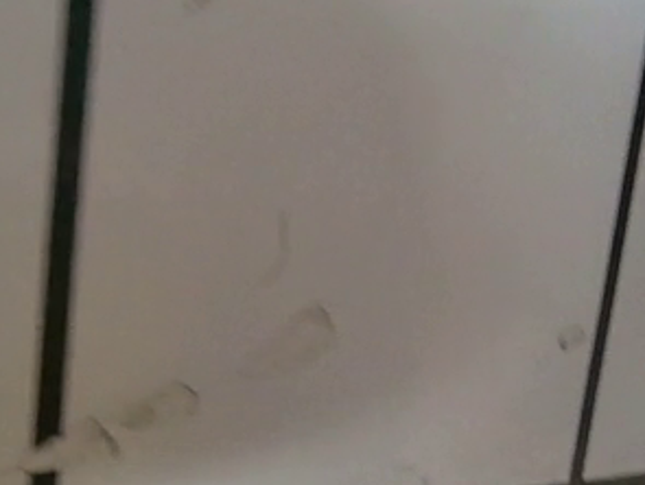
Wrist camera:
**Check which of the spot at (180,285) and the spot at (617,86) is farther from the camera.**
the spot at (617,86)

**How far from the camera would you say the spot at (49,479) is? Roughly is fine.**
4 inches

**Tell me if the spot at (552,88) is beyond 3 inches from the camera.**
yes

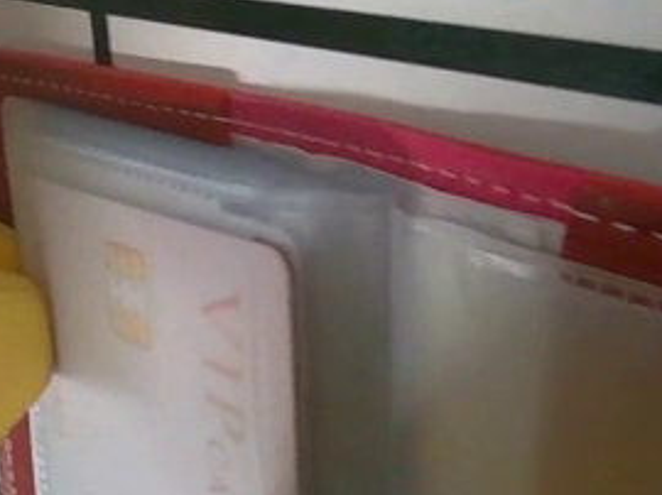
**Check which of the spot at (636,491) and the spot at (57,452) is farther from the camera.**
the spot at (57,452)

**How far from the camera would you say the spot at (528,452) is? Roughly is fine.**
3 inches

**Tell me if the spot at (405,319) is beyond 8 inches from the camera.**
no

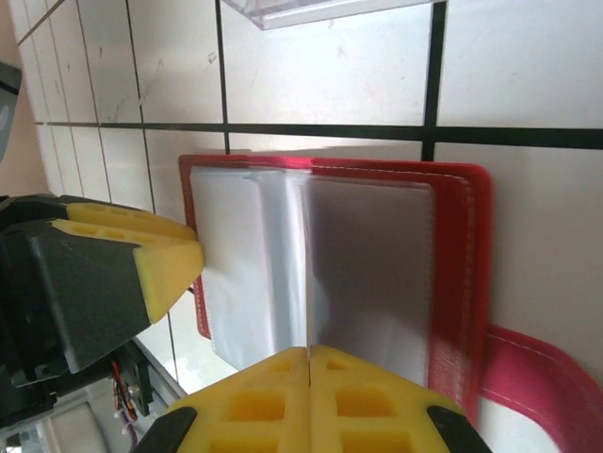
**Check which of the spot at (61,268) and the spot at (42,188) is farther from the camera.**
the spot at (42,188)

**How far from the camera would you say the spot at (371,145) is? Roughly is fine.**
4 inches

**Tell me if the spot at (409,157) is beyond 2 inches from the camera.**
yes

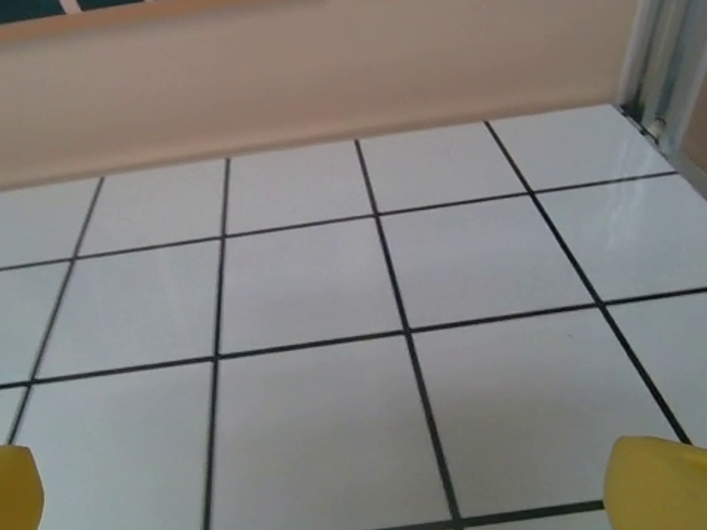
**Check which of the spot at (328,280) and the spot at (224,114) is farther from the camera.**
the spot at (224,114)

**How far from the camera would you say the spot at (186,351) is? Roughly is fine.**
12 inches

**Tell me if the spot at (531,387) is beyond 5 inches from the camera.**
yes

